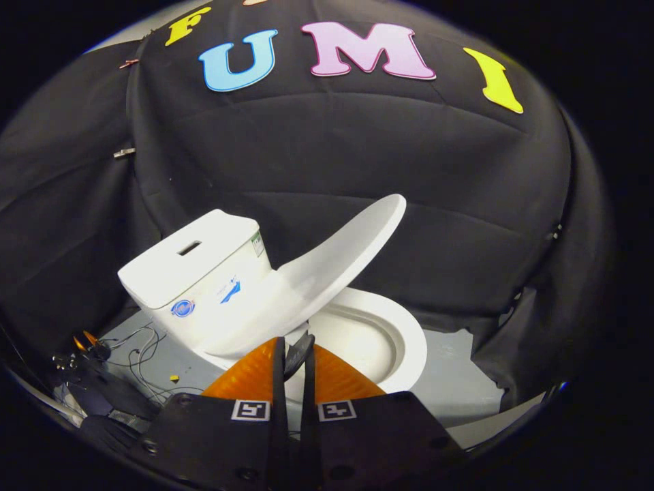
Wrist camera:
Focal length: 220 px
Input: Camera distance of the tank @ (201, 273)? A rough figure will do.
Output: 407 millimetres
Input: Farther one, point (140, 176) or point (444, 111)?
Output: point (140, 176)
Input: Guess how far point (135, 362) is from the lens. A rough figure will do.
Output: 669 millimetres
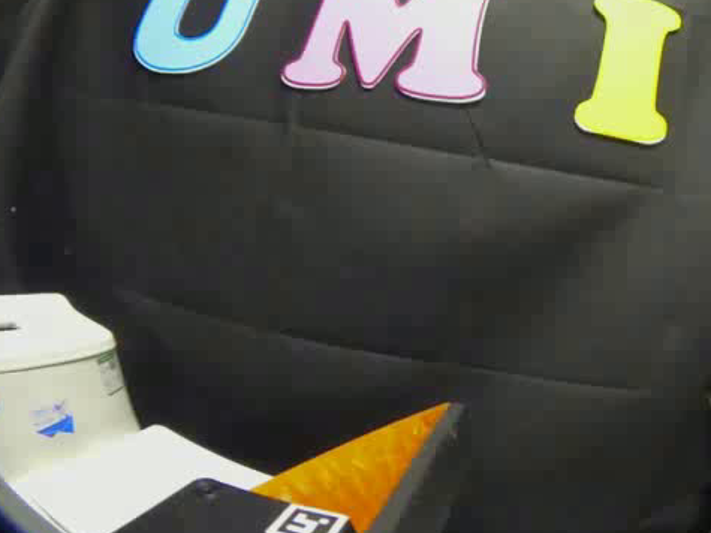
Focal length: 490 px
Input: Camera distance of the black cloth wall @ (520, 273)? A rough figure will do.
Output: 725 millimetres
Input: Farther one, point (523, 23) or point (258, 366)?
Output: point (258, 366)
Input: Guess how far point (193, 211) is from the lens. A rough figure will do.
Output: 870 millimetres
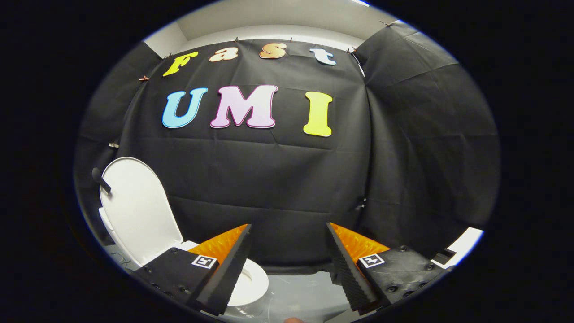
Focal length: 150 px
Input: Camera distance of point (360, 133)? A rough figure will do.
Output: 778 millimetres
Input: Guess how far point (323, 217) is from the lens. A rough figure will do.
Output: 754 millimetres
